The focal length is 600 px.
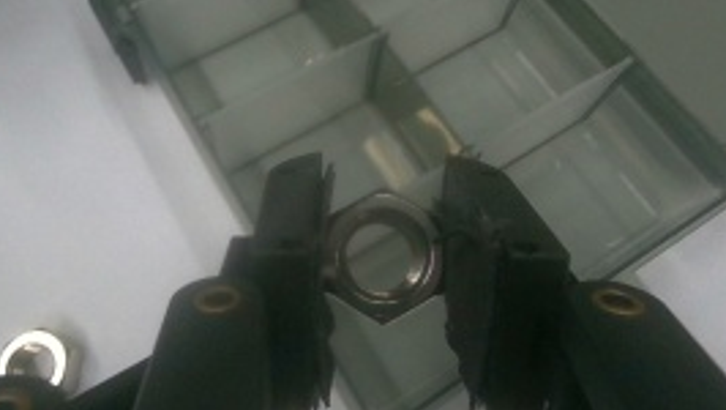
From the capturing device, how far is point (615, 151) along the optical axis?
220 mm

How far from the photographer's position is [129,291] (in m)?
0.194

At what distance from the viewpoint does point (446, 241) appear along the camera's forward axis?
0.294ft

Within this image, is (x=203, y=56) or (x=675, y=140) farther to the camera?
(x=203, y=56)

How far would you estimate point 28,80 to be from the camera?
0.709 feet

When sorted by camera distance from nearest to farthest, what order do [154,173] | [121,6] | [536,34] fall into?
[121,6], [154,173], [536,34]

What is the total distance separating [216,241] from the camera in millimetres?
201

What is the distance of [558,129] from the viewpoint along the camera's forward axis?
0.693 ft

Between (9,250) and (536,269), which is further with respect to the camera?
(9,250)

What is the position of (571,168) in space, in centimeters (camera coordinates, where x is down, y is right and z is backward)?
(-1.4, 7.4, -21.7)

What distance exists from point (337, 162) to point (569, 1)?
0.313 feet

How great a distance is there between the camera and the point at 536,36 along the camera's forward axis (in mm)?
235

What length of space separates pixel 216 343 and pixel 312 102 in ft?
0.475

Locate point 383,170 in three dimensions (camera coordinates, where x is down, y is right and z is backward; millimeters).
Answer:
(-12, 7, -212)

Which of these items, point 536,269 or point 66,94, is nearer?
point 536,269

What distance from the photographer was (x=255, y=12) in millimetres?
217

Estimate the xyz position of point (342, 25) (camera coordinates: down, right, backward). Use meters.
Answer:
(-0.064, -0.007, -0.208)

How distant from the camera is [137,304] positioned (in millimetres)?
192

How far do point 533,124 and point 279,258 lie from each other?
0.138 metres

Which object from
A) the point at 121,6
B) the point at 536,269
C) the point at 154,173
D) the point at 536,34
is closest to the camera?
the point at 536,269

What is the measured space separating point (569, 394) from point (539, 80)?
7.06 inches

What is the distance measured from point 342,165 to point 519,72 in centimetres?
7.9
